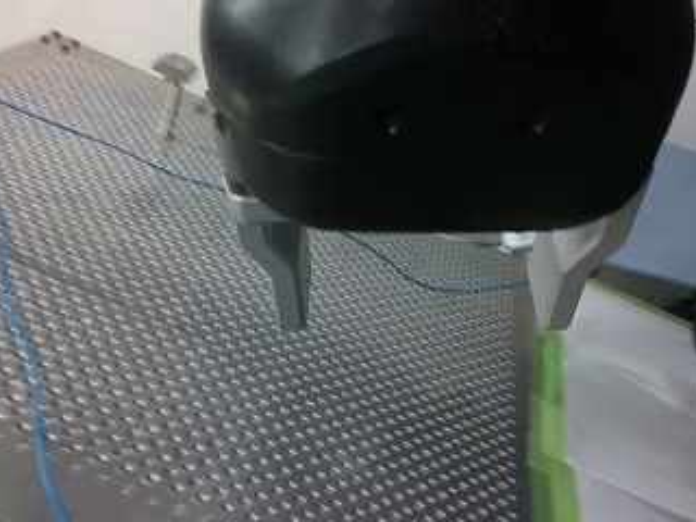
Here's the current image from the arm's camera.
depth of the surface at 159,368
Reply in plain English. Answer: The distance from the camera to the surface at 159,368 is 0.577 meters.
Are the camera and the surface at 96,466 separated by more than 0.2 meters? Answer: Yes
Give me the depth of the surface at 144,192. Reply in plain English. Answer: Looking through the camera, the surface at 144,192 is about 0.776 meters away.
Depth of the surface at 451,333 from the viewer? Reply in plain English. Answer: The surface at 451,333 has a depth from the camera of 0.776 meters.
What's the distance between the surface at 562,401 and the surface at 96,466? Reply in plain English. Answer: Straight-line distance, the surface at 562,401 to the surface at 96,466: 0.506 meters.
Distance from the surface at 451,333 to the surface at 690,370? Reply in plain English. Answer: Measured in 3D, the distance from the surface at 690,370 to the surface at 451,333 is 0.437 meters.
